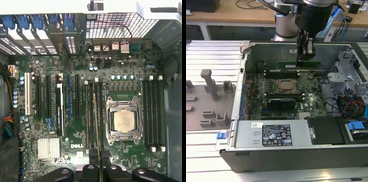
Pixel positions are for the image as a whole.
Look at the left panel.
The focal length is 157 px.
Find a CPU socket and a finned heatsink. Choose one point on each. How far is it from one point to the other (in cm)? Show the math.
CPU socket: at (124, 120), depth ≈ 32.7 cm
Finned heatsink: at (49, 148), depth ≈ 31.8 cm
Gap across the image ≈ 16.6 cm
Depth gap = 32.7 - 31.8 = 0.9 cm
Straight-line distance = √(gap across the image² + depth gap²) = √(16.6² + 0.9²) = 16.6 cm
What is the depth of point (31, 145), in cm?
32.6
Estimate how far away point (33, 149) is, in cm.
32.6
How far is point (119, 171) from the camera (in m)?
0.110
